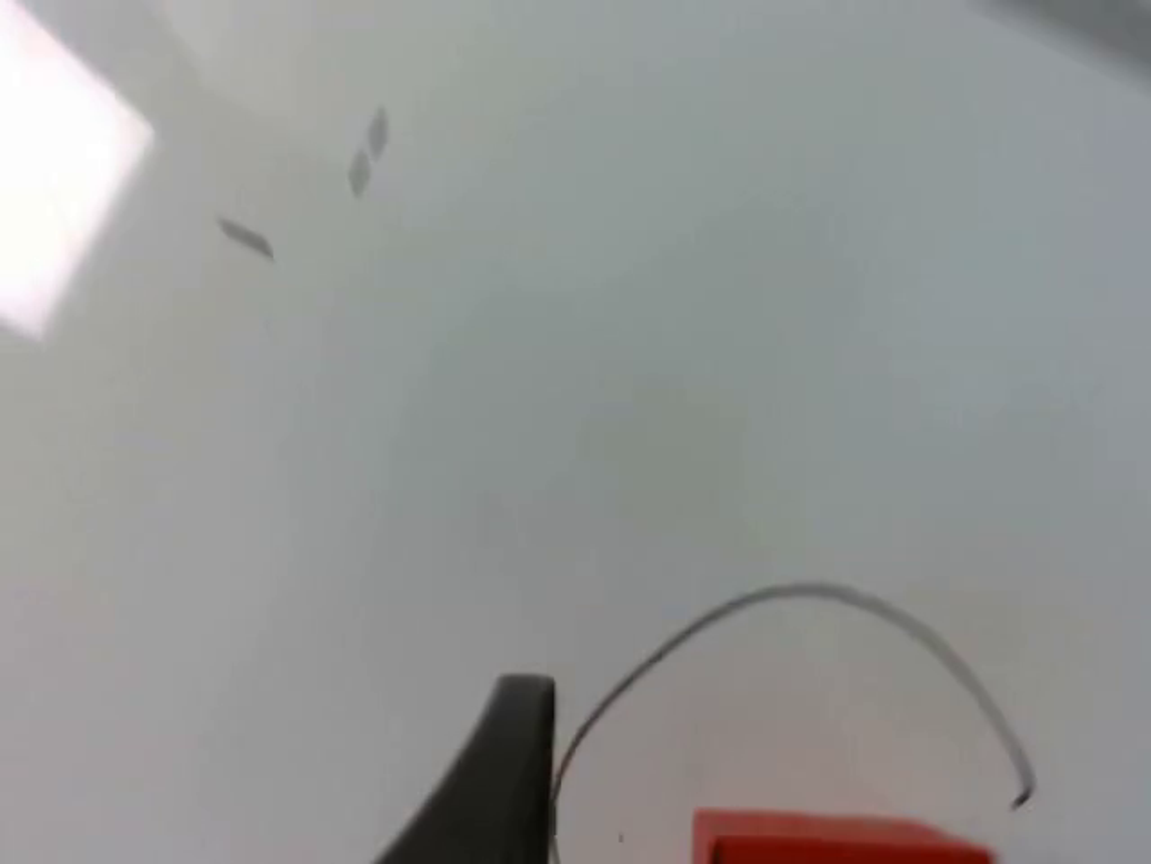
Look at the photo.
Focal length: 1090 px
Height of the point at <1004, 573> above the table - 0cm.
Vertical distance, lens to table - 25cm.
